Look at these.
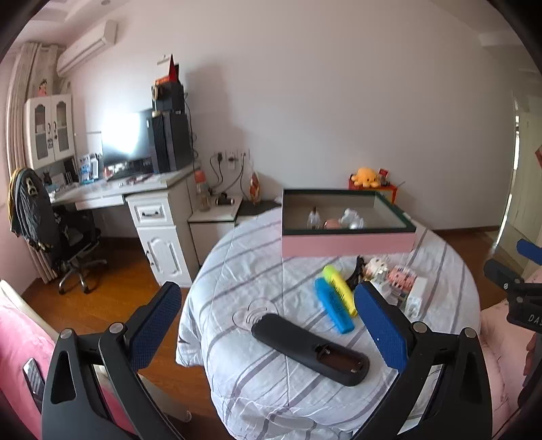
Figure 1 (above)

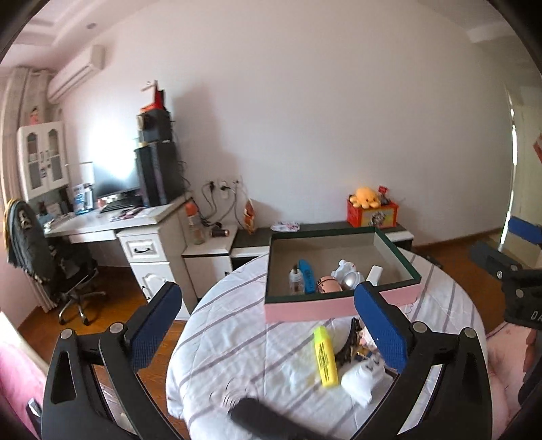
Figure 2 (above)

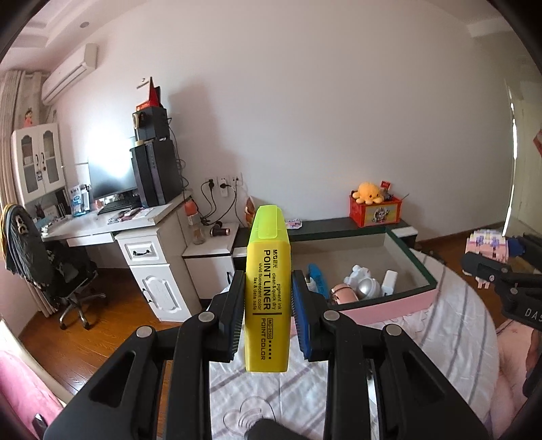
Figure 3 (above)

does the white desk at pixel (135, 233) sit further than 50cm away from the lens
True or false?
True.
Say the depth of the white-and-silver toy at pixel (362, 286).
31.2cm.
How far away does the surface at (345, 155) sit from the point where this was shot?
127.6cm.
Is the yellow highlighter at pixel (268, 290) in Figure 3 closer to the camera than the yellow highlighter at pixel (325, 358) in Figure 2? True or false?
True.
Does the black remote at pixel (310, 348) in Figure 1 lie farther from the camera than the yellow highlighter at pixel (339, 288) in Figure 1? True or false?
False.
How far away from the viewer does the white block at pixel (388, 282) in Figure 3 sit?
30.3cm.
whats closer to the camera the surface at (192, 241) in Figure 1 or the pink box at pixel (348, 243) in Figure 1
The pink box at pixel (348, 243) in Figure 1.
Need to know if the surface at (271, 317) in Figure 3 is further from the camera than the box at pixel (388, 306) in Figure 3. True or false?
False.
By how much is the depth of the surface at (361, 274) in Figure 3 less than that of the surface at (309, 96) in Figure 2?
84.5cm.
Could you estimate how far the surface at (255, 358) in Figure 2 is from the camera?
25.2cm.
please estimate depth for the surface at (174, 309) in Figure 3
110.5cm.
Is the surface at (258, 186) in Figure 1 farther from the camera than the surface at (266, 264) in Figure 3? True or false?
True.
